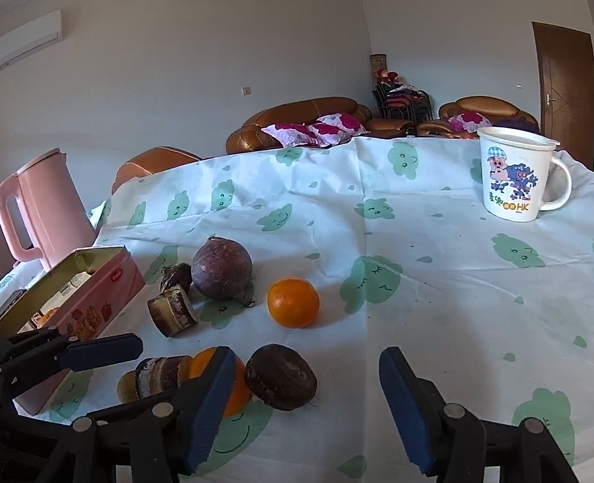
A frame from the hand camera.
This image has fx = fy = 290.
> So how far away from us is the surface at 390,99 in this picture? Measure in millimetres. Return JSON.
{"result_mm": 3646}
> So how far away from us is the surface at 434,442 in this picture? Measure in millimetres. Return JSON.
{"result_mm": 56}
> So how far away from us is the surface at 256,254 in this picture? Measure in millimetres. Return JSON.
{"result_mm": 297}
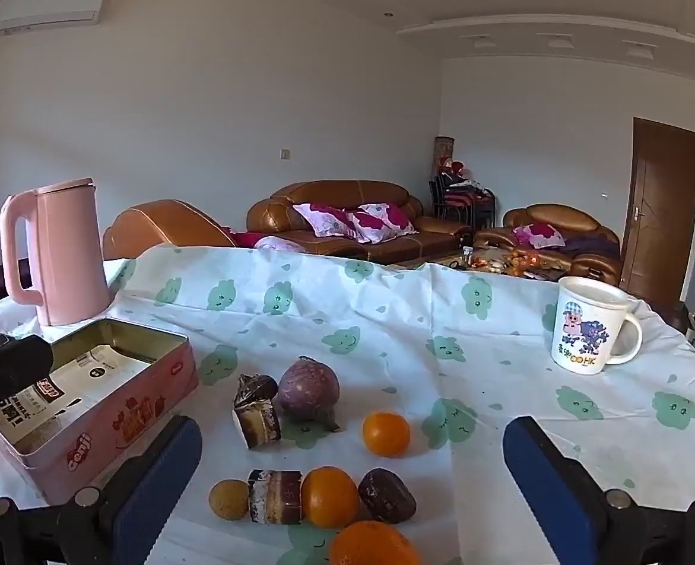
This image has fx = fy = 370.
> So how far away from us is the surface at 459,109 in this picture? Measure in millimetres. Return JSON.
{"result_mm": 4400}
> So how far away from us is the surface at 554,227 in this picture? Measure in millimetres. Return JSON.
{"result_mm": 3440}
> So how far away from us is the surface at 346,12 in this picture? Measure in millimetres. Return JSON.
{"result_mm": 3069}
